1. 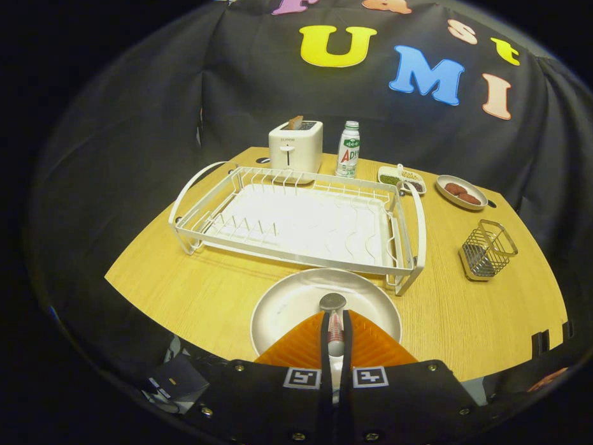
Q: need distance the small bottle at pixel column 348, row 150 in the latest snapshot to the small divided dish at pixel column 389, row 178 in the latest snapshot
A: ~18.1 cm
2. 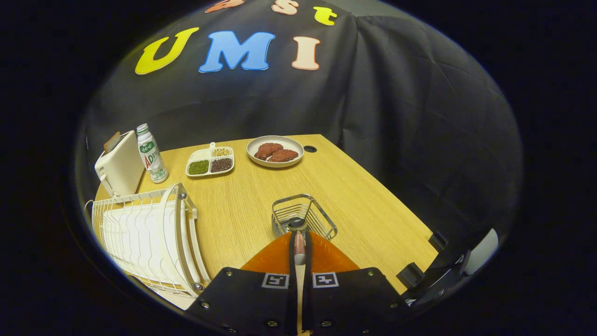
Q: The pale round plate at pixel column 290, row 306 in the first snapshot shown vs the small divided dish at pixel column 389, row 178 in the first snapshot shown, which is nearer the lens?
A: the pale round plate
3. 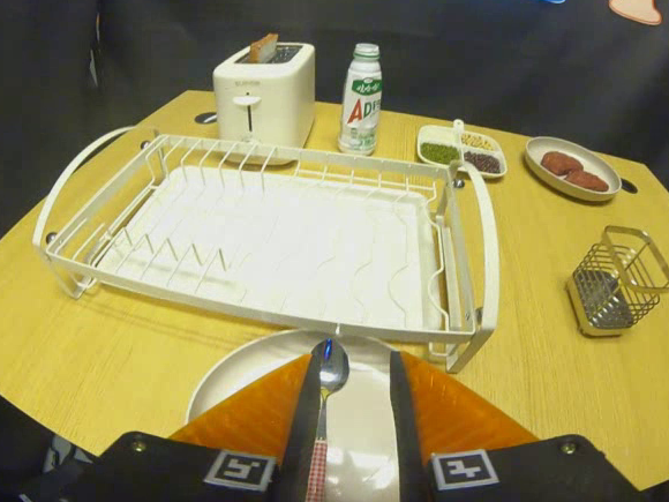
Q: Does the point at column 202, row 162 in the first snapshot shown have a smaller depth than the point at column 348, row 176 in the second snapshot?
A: no
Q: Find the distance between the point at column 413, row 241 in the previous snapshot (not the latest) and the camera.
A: ~25.8 cm
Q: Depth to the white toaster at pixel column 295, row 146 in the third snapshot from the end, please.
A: ~48.1 cm
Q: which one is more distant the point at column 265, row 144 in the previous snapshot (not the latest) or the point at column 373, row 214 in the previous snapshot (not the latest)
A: the point at column 265, row 144 in the previous snapshot (not the latest)
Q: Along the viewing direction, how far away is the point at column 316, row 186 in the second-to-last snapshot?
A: ~40.4 cm
